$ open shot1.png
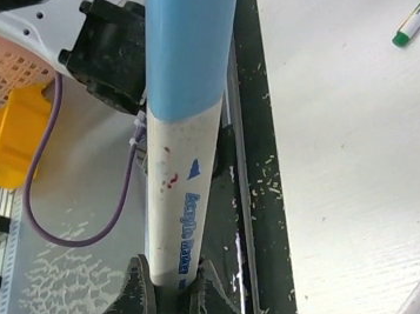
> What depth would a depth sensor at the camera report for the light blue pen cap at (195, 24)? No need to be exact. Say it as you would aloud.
six centimetres
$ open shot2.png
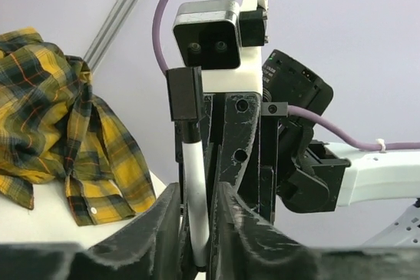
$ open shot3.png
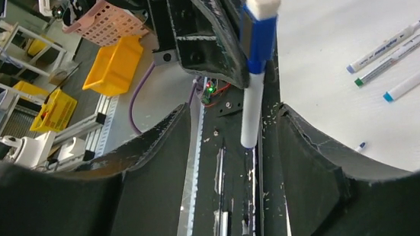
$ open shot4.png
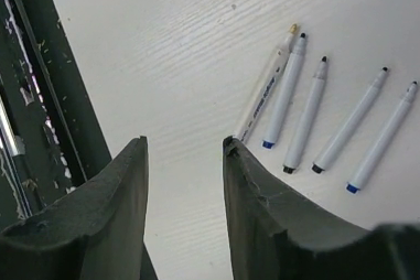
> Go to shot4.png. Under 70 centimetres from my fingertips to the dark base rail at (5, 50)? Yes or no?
yes
